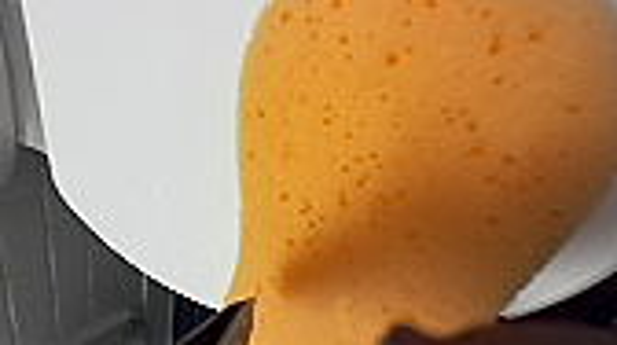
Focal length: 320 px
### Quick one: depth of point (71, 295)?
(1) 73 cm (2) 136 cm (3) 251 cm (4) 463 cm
(1) 73 cm

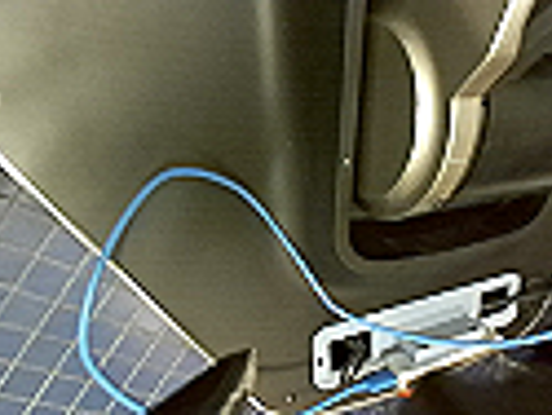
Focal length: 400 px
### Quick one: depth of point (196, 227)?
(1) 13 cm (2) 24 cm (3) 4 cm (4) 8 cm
(2) 24 cm

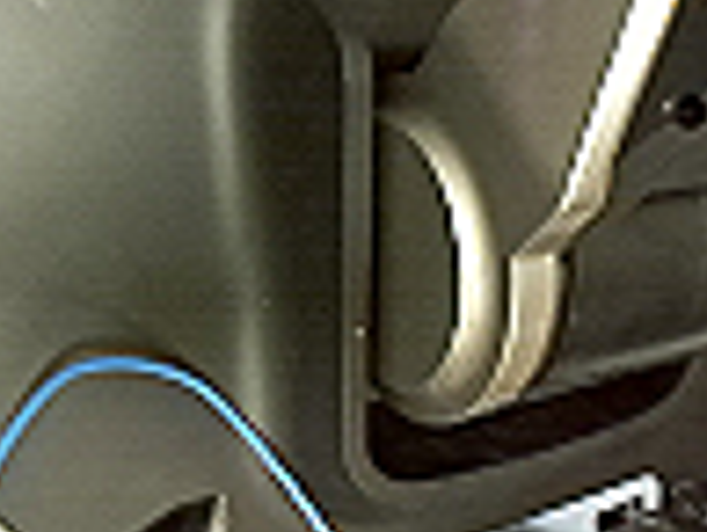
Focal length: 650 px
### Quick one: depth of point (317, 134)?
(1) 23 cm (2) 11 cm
(1) 23 cm

